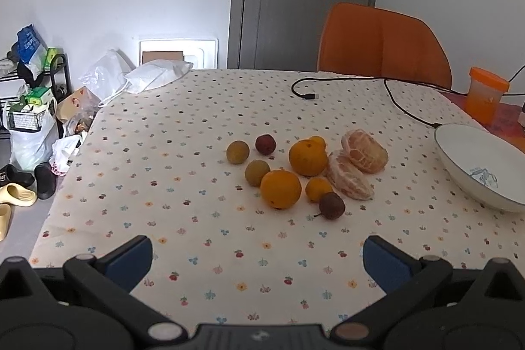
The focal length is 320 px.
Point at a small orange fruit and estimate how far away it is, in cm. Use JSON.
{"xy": [319, 186], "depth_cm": 31.2}
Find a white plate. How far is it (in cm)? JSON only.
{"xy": [486, 165], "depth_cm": 40.8}
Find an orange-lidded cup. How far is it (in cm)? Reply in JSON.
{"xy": [488, 87], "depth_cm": 54.3}
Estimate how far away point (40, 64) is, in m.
1.42
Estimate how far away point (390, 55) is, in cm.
91.3
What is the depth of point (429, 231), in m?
0.29
